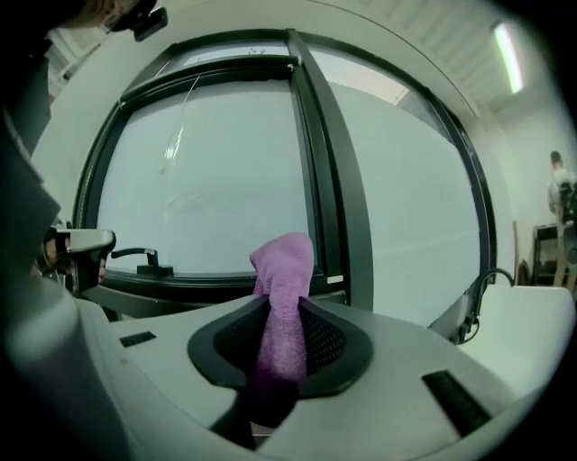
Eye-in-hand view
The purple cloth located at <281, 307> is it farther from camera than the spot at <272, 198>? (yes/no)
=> no
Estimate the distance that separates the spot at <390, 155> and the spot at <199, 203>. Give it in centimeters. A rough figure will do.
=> 66
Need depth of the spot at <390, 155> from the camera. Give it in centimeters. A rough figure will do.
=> 40
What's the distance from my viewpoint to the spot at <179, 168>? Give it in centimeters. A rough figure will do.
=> 32
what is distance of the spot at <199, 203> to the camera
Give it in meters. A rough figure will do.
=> 0.33
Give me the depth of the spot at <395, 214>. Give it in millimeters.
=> 377
